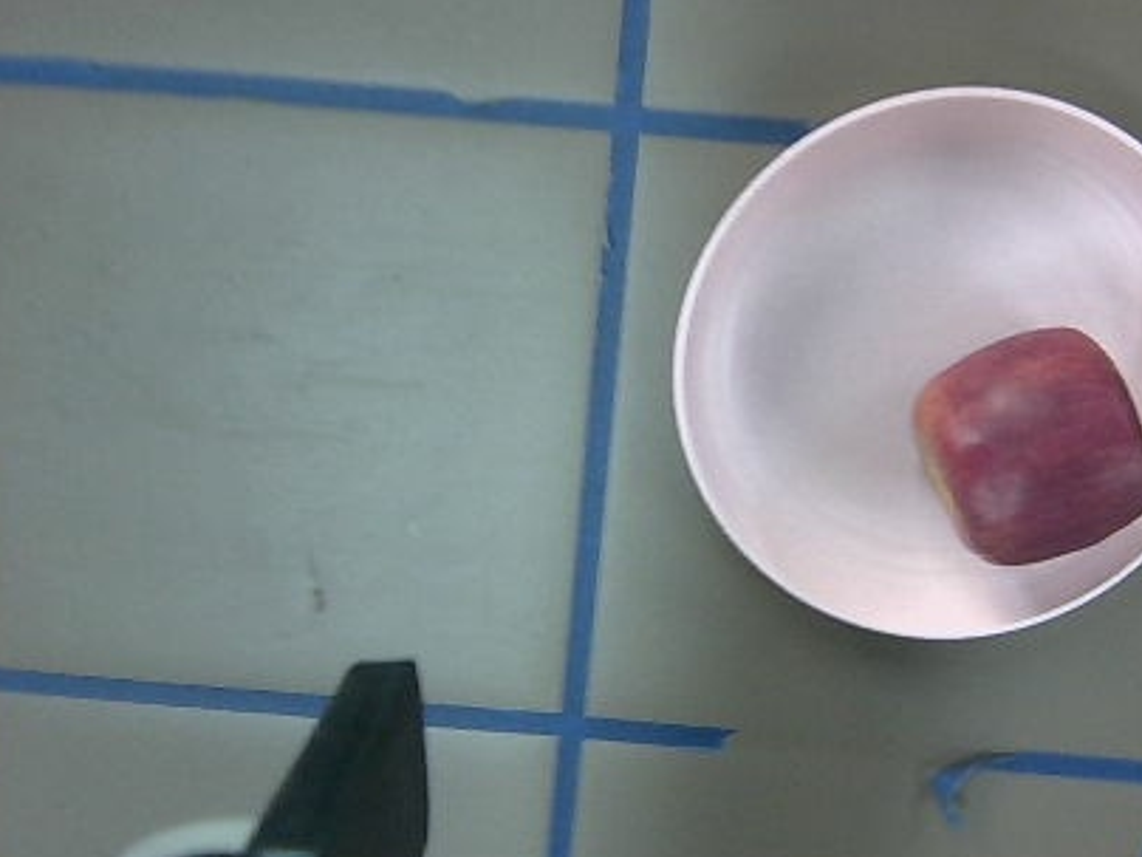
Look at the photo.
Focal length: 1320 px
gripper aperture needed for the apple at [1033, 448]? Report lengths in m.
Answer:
0.064 metres
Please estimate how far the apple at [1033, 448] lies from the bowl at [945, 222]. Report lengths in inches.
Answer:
3.0 inches
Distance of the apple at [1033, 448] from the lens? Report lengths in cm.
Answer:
39.5 centimetres
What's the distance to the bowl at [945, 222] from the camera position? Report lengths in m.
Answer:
0.412 metres
